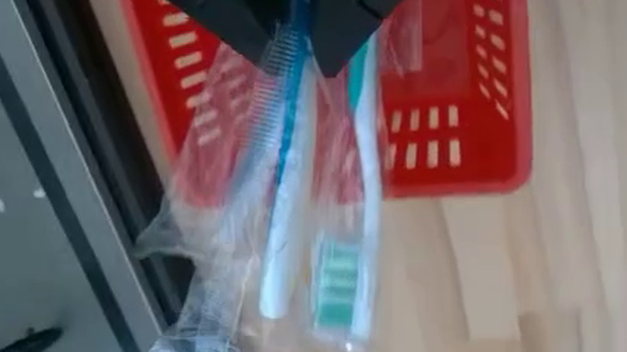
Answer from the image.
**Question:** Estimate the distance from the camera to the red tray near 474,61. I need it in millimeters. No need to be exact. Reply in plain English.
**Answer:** 159 mm, roughly.

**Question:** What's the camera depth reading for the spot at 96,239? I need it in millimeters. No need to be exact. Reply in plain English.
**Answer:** The camera is 1475 mm from the spot at 96,239.

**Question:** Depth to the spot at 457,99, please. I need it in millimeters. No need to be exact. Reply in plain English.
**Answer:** The depth is 168 mm.

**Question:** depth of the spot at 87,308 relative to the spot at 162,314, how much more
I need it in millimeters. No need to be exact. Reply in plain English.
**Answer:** About 1367 mm.

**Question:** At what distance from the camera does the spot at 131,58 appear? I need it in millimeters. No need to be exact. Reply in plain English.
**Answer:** The spot at 131,58 sits about 207 mm away.

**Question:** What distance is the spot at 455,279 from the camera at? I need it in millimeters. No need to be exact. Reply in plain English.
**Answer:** It's roughly 218 mm from the lens.

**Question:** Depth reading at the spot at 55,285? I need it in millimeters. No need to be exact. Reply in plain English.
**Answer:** Close to 1606 mm.

